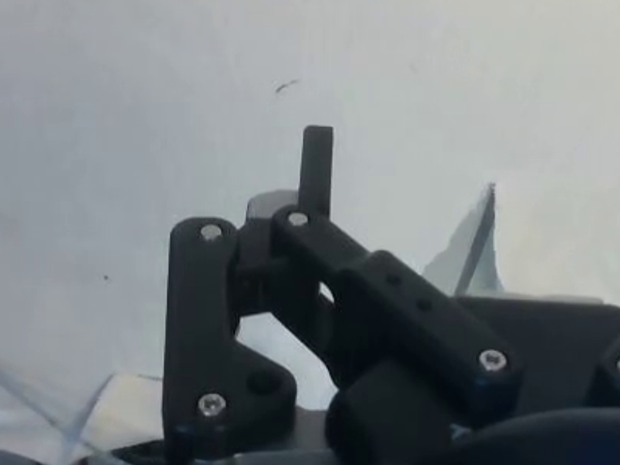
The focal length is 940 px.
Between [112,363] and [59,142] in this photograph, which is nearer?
[59,142]

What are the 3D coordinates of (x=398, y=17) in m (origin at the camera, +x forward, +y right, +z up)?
(0.555, 0.052, 0.125)

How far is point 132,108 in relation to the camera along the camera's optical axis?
0.605m

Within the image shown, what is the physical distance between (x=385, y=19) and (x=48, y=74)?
0.679ft

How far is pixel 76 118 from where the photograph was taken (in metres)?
0.611

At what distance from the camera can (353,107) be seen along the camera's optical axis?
59.7cm

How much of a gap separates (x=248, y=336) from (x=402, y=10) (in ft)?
0.978

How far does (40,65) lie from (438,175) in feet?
0.844

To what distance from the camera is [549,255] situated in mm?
671

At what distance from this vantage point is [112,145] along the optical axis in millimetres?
625

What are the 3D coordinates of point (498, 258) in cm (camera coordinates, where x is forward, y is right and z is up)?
(65.9, 13.4, -1.8)

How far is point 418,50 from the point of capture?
0.568 metres

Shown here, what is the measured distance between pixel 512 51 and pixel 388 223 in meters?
0.152

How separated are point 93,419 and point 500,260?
37.2 centimetres

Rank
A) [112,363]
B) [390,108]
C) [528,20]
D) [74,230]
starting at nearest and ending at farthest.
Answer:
[528,20], [390,108], [74,230], [112,363]

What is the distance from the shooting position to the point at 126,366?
0.770 meters

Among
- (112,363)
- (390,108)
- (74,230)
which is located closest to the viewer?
(390,108)

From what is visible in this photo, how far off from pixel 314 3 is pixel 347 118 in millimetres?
80

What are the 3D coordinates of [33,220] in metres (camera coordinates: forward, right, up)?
(0.670, -0.191, 0.008)

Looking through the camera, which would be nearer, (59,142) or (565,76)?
(565,76)

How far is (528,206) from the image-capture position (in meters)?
0.642

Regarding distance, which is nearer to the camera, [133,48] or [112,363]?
[133,48]

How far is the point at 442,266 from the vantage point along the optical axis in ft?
2.238
